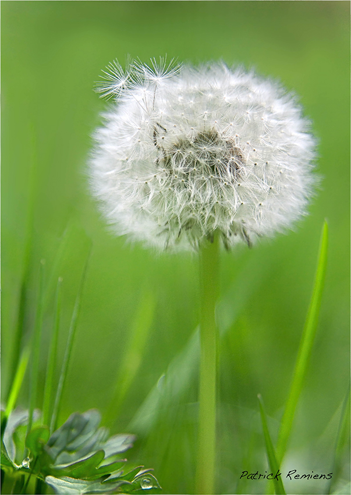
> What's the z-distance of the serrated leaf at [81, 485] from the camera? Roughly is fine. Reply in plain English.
Looking through the camera, the serrated leaf at [81, 485] is about 0.11 m away.
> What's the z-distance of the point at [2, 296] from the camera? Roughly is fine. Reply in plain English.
Looking through the camera, the point at [2, 296] is about 0.16 m away.
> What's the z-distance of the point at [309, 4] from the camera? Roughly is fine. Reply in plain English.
Looking through the camera, the point at [309, 4] is about 0.16 m away.
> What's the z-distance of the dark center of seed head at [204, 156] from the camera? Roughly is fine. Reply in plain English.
Looking through the camera, the dark center of seed head at [204, 156] is about 0.12 m away.
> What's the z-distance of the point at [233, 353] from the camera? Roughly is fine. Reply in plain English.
Looking through the camera, the point at [233, 353] is about 0.16 m away.
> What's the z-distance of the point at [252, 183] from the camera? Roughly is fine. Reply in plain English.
Looking through the camera, the point at [252, 183] is about 0.12 m away.
